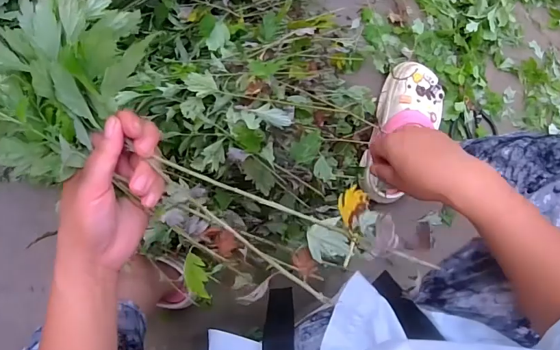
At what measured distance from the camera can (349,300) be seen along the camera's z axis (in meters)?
0.363

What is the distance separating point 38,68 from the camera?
24.3 cm

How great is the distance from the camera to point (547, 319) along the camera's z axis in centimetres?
31.5

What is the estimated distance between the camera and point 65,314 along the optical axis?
0.860 feet

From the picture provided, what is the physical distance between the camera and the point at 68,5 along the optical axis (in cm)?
25.7

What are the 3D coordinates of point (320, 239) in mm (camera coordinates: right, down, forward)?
(28, 45, 292)

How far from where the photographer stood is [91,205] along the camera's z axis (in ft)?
0.867

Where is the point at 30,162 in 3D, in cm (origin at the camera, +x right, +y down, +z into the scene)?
(-17.5, -1.1, 25.7)

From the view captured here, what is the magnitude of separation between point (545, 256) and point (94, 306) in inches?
14.40

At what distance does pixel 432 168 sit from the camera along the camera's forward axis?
0.363 metres

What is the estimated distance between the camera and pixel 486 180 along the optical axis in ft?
1.135

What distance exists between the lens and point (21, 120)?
23.5 centimetres

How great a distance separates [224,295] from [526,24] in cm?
87.4

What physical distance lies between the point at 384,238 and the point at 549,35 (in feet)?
2.684

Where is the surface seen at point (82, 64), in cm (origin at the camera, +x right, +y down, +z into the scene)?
(-13.5, -7.7, 25.9)
